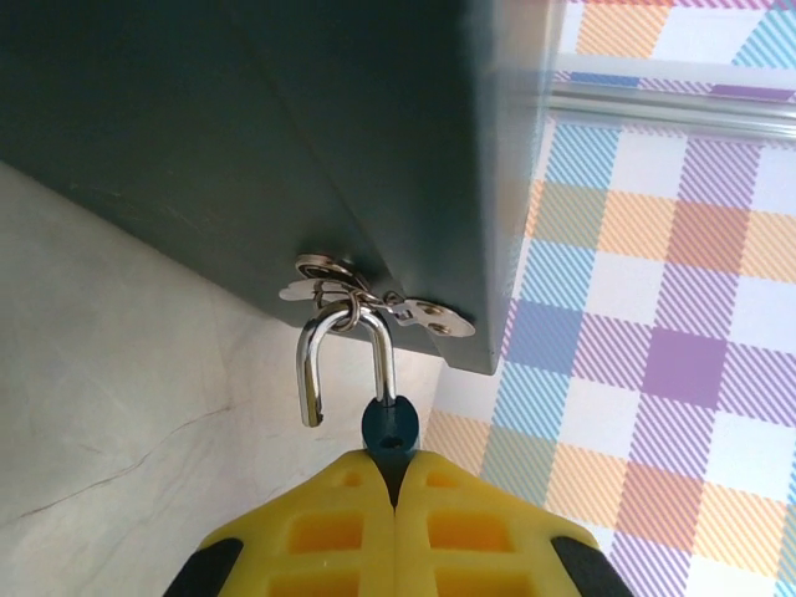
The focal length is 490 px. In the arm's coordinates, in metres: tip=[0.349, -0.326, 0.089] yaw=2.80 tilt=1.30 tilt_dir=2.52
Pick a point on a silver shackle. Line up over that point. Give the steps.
Silver shackle: at (332, 314)
Spot straight below the gripper: (104, 407)
Offset right in the picture ≈ 0.016 m
Offset up in the picture ≈ 0.026 m
Picture right, in the arm's axes = (cos(yaw), sin(yaw)) = (cos(2.80), sin(2.80)) = (-0.942, 0.335)
Picture up, in the arm's axes = (-sin(yaw), cos(yaw)) = (-0.335, -0.942)
Move = offset right * picture right + offset up * picture up = 0.016 * (-0.942, 0.335) + 0.026 * (-0.335, -0.942) = (-0.024, -0.019) m
Goal = tip + move = (0.349, -0.326) + (-0.024, -0.019) = (0.325, -0.345) m
Distance to move = sqrt((-0.024)^2 + (-0.019)^2) = 0.031 m
Lined up to begin with (within 0.02 m)? 0.031 >= 0.02, so no
